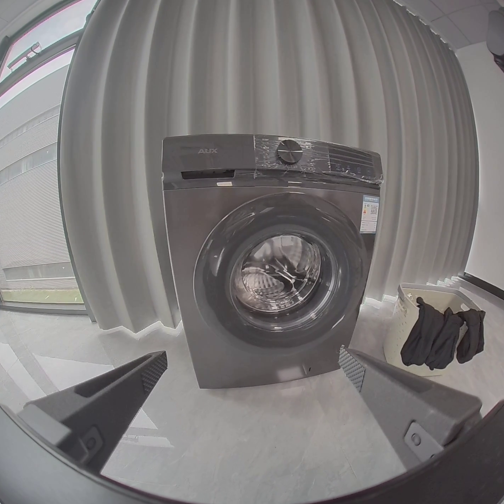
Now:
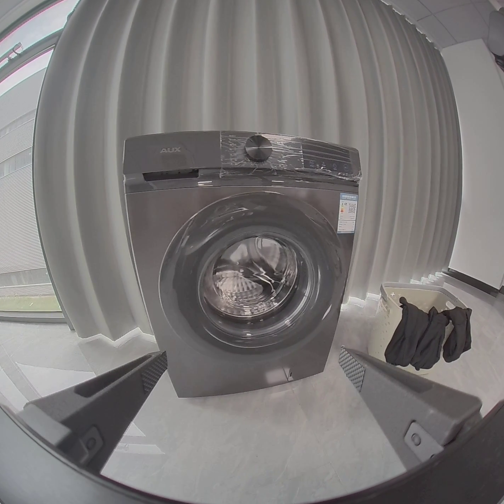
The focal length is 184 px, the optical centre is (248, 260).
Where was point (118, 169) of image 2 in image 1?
[149, 168]
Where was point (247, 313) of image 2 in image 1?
[274, 308]
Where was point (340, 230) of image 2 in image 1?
[362, 230]
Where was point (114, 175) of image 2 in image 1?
[142, 174]
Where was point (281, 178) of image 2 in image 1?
[309, 180]
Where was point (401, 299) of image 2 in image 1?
[418, 299]
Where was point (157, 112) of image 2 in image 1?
[183, 113]
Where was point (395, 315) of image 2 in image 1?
[412, 315]
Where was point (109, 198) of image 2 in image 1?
[136, 196]
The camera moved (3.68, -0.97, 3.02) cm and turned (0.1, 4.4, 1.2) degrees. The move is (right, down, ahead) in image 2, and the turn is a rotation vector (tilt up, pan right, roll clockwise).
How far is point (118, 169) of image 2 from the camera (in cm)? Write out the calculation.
Same point in image 1: (149, 168)
Lens distortion: too large to triangulate
Depth ≈ 61.2 cm
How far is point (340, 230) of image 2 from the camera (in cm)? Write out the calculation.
Same point in image 1: (362, 230)
Lens distortion: too large to triangulate
Depth ≈ 47.1 cm
